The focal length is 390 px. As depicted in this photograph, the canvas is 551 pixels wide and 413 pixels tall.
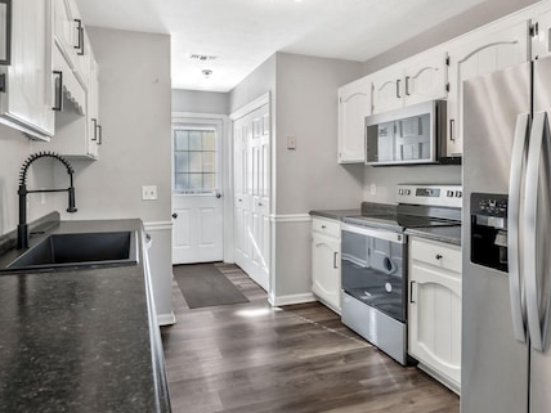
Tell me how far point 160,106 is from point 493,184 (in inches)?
97.7

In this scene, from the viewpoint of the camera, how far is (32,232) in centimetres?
204

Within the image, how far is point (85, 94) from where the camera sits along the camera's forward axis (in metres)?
2.17

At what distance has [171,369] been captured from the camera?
2.48 metres

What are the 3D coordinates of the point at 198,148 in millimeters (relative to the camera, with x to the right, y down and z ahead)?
(-1057, -804, 5314)

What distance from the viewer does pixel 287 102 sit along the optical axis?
3.61 m

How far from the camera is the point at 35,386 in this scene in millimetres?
602

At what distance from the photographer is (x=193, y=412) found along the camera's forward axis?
6.76 feet

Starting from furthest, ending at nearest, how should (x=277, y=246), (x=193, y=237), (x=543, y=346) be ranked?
(x=193, y=237), (x=277, y=246), (x=543, y=346)

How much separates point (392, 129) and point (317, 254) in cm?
134

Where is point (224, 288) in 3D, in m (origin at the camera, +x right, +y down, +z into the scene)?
(-0.55, 0.87, 4.25)

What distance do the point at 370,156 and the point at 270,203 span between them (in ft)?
3.41

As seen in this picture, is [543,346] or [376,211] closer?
[543,346]

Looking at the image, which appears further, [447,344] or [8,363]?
[447,344]

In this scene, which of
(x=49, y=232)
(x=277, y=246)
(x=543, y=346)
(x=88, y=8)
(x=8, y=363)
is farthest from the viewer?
(x=277, y=246)

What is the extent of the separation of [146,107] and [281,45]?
4.28 ft

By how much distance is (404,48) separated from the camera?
3.33m

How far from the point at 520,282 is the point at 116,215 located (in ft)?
8.77

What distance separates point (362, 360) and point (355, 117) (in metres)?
2.01

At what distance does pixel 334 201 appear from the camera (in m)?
3.82

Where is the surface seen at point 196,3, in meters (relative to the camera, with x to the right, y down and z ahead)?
(-0.53, -1.37, 2.53)

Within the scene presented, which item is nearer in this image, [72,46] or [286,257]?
[72,46]

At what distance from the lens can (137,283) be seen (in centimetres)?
119
